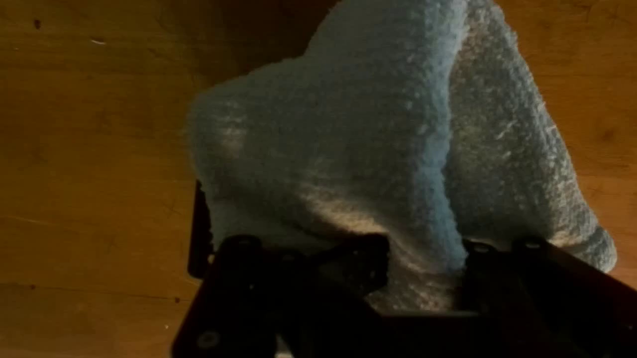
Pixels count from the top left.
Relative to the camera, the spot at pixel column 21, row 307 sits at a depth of 13.7 inches.
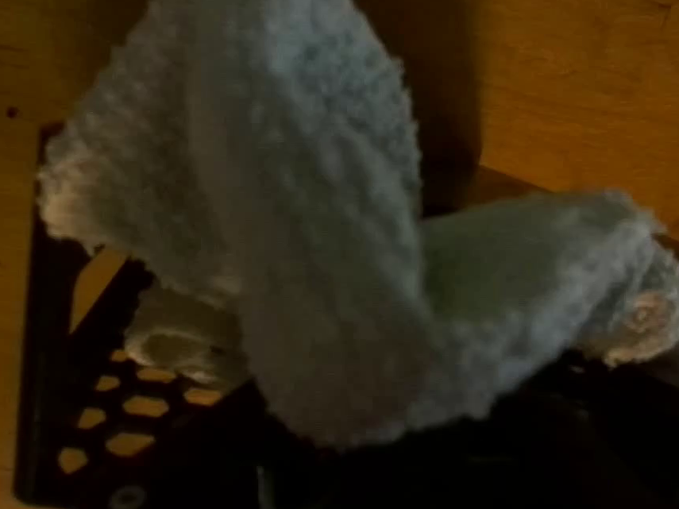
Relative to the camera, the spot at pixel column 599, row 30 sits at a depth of 9.4 inches.
